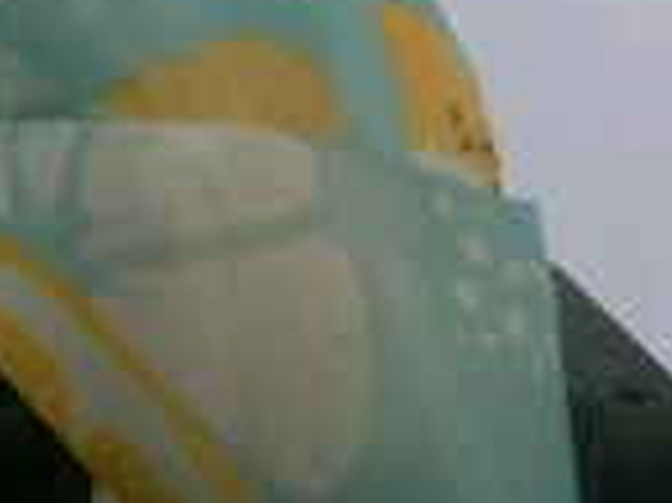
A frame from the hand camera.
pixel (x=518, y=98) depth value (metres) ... 0.33
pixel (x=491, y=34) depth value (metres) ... 0.32
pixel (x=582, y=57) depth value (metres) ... 0.33
